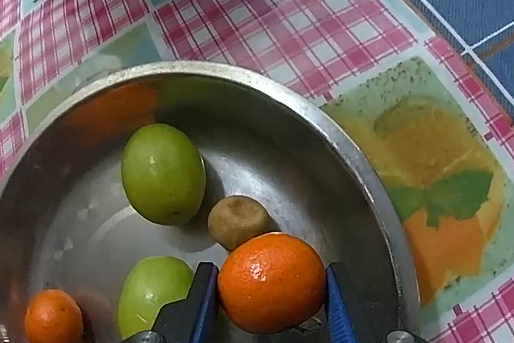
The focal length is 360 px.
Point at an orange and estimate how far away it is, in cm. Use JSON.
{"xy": [270, 281], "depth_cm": 10.5}
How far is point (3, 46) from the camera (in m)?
0.263
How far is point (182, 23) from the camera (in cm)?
21.2
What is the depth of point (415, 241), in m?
0.150
